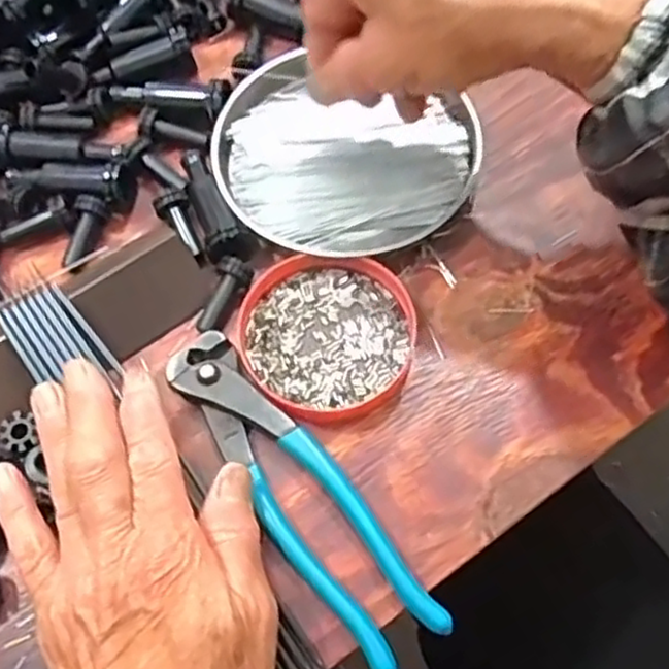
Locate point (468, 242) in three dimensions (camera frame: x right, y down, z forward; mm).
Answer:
(67, -46, 376)

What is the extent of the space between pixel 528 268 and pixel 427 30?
133mm

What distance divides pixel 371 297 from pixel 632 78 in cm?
14.6

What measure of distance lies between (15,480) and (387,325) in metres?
0.175

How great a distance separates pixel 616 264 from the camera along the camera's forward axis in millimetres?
366

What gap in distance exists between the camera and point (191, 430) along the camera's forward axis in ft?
1.113

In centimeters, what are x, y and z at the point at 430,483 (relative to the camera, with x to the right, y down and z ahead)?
(4.2, 6.5, 32.4)

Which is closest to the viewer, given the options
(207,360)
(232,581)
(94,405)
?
(232,581)

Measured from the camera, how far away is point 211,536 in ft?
0.926

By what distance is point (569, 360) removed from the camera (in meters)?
0.346

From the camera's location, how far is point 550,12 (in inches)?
10.33

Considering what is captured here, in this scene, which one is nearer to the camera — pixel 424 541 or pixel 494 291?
pixel 424 541

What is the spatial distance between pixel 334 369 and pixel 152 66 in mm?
205

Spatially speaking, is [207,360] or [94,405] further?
[207,360]

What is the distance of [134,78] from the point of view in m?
0.413

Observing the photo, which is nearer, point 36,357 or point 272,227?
point 36,357

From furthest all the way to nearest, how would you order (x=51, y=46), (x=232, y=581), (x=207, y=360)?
1. (x=51, y=46)
2. (x=207, y=360)
3. (x=232, y=581)

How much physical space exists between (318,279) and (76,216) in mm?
127

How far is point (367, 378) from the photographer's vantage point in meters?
0.340

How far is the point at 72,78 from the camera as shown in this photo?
406 millimetres

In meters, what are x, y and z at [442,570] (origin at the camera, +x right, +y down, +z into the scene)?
(0.045, 0.098, 0.307)

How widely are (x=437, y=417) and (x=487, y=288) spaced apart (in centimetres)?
7.2

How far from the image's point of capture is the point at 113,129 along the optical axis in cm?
41.7
